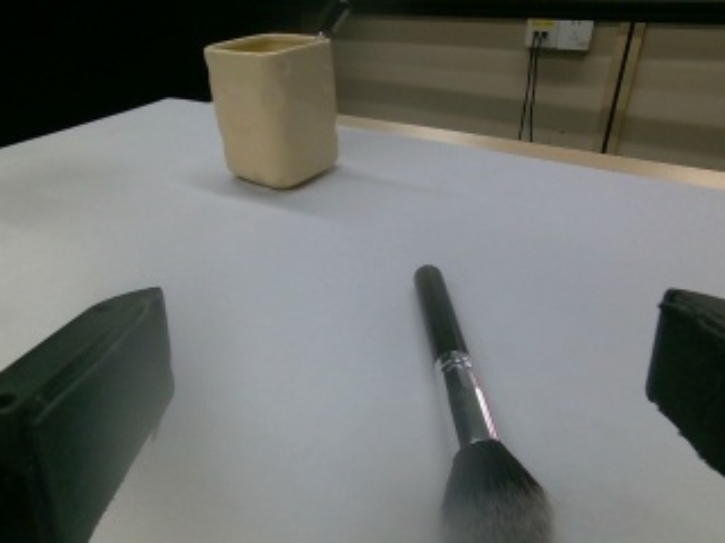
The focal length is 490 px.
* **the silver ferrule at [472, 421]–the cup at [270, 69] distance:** 11 inches.
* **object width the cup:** 4 inches.
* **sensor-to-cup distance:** 14 inches.
